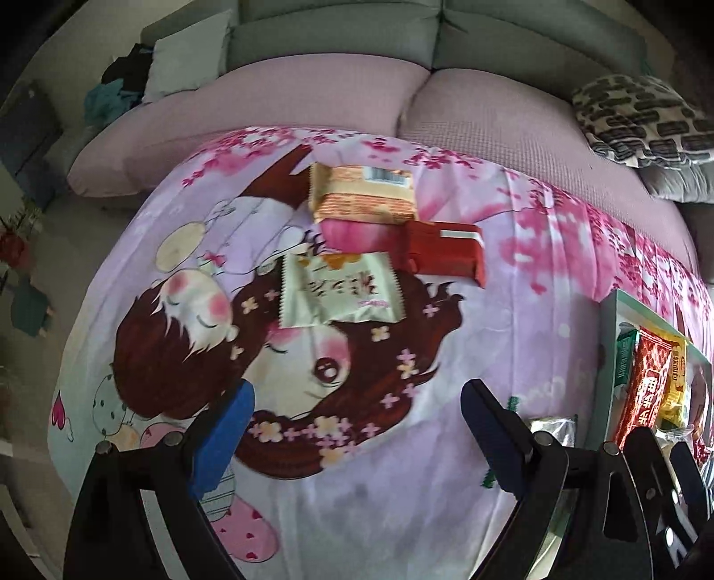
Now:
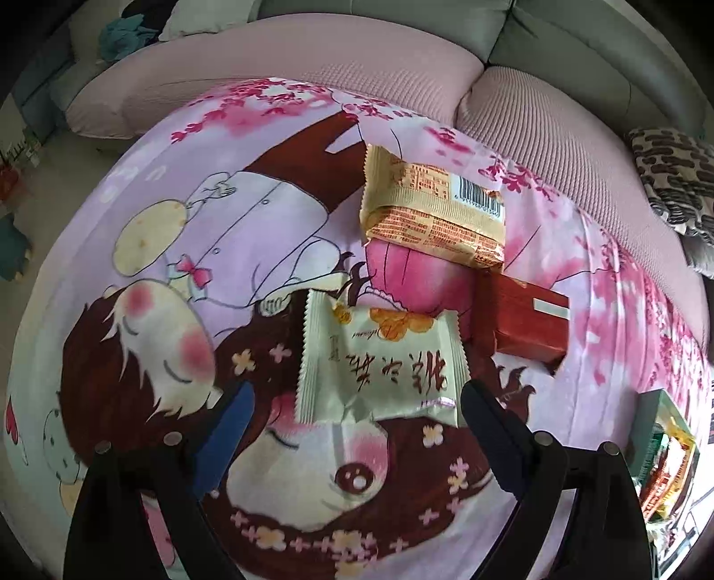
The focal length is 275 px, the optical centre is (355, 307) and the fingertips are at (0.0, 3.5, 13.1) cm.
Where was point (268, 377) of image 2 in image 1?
[264, 310]
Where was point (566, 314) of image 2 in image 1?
[474, 236]
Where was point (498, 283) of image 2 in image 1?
[409, 226]
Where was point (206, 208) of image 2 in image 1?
[217, 222]
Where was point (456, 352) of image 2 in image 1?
[387, 275]
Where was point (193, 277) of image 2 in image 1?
[215, 261]
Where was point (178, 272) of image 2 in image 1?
[204, 261]
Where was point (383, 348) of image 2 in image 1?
[331, 274]
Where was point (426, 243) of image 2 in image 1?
[356, 212]
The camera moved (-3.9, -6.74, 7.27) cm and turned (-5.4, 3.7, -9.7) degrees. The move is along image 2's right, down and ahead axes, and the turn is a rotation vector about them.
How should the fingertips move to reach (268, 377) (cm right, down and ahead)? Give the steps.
Match in image 1: (264, 310)
Lens distortion: small
Without the rotation = (264, 310) rotated by (5.4, -3.7, 9.7) degrees = (246, 266)
Shift in y = 266 - 377 = -111 px
Pixels from centre = 266 - 307 = -41 px
Depth = (focal length · move down - pixels from centre · move ahead) / shift = (275 · (-6.74) - (-41) · 7.27) / (-111) = (-1853.5 - (-298.07)) / (-111) = -1555.43 / (-111) = 14.0 cm
Right of the camera ≈ -4.7 cm
Down from the camera ≈ 3.8 cm
Offset = (right, down, depth) - fingertips = (-4.7, 3.8, 14.0) - (0.0, 3.5, 13.1) = (-4.7, 0.3, 0.9) cm
Would closing now pinch that exact spot? maybe
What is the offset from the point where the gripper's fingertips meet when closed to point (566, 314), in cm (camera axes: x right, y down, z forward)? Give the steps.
Match in image 1: (474, 236)
Lens distortion: too large to triangulate
Estimated depth ≈ 13.8 cm
Right of the camera ≈ 13.5 cm
Down from the camera ≈ 0.5 cm
Offset = (right, down, depth) - fingertips = (13.5, 0.5, 13.8) - (0.0, 3.5, 13.1) = (13.5, -3.0, 0.7) cm
Would closing now pinch that exact spot? no
